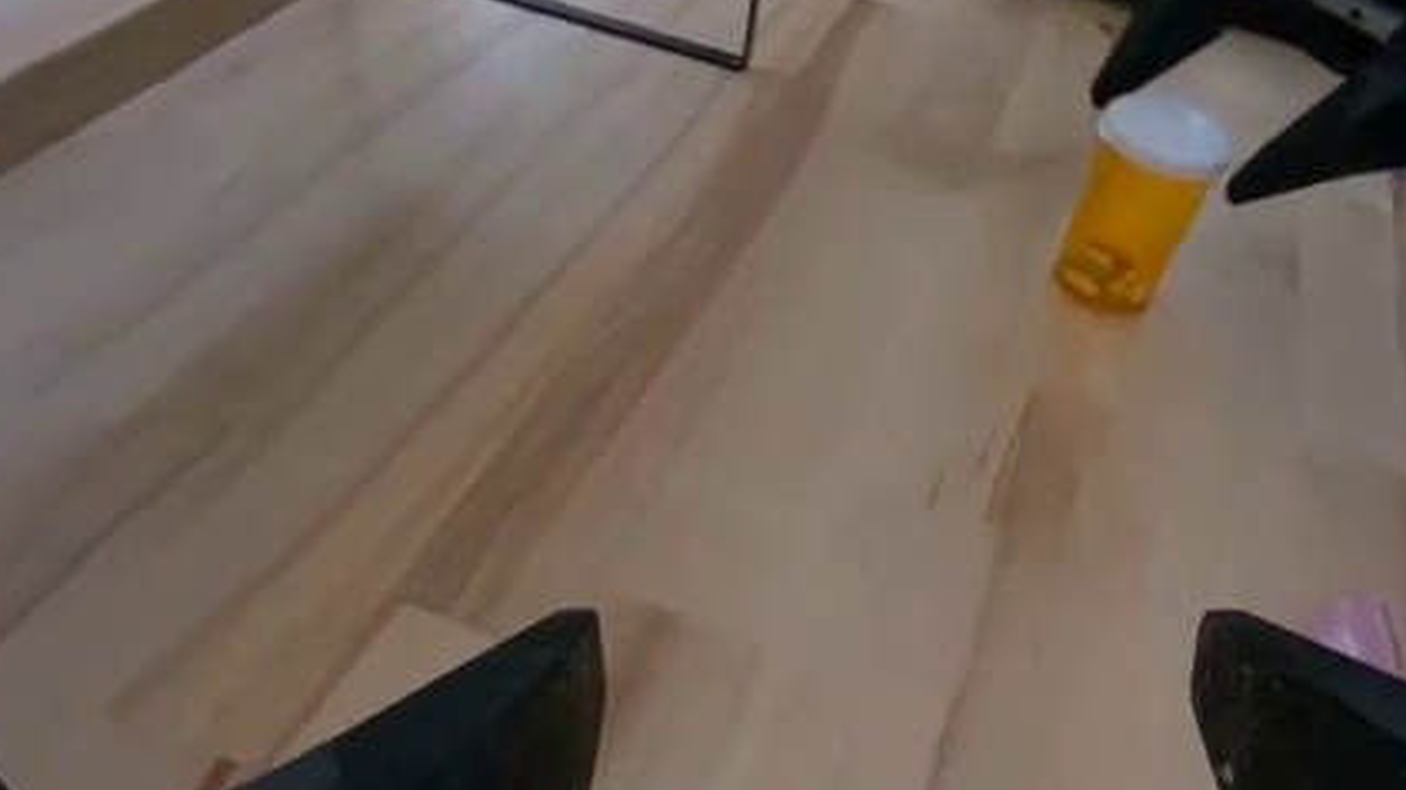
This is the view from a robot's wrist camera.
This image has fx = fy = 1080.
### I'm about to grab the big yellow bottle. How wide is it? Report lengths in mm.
39

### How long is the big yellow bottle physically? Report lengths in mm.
77

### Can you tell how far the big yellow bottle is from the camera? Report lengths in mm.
364

